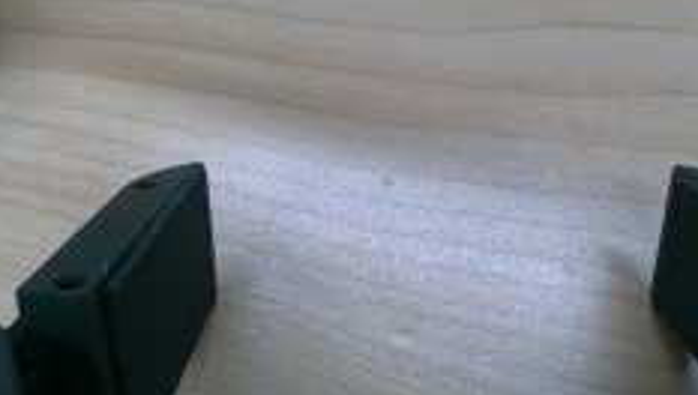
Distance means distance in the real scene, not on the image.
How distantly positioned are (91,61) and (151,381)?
0.254 feet

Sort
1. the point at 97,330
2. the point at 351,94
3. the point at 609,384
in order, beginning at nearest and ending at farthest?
the point at 97,330, the point at 609,384, the point at 351,94

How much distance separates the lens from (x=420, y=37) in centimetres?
12.7

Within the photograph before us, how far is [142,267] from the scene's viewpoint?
0.232 feet

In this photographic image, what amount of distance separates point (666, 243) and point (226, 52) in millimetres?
86

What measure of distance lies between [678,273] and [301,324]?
2.15 inches

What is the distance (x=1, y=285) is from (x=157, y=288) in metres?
0.047

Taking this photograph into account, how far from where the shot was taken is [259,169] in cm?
11.5

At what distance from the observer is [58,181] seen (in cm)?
11.5

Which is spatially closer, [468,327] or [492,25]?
[468,327]

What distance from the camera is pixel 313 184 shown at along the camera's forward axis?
0.113 m

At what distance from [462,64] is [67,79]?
0.075 metres

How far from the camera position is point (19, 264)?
10.8 centimetres

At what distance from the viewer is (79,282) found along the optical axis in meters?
0.065

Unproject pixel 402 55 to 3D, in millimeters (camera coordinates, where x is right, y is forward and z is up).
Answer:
(11, 125, 28)

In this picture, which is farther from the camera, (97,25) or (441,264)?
(97,25)

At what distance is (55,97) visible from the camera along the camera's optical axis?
12.4 cm

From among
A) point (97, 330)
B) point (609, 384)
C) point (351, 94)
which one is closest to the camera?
point (97, 330)

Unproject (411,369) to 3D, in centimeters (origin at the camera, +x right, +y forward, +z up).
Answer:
(1.0, 9.8, -2.6)

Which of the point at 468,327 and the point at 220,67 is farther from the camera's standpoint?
the point at 220,67

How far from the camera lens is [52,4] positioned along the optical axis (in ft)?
0.442

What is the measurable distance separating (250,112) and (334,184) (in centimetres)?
2.2

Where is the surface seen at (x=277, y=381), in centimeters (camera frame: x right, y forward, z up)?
(-1.1, 9.8, -2.7)
